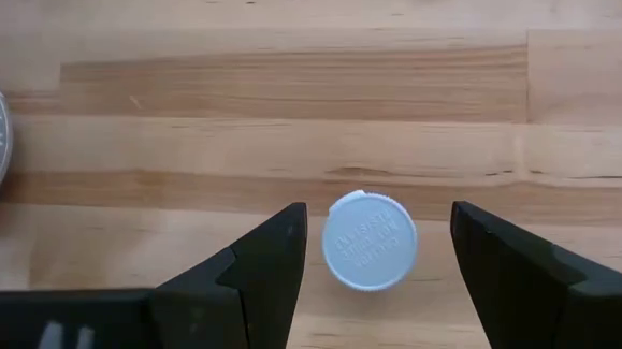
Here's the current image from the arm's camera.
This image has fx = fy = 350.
the medicine bottle how wide
I need it in m.
~0.026 meters
Find the depth of the medicine bottle. I need it in m.
~0.095 meters
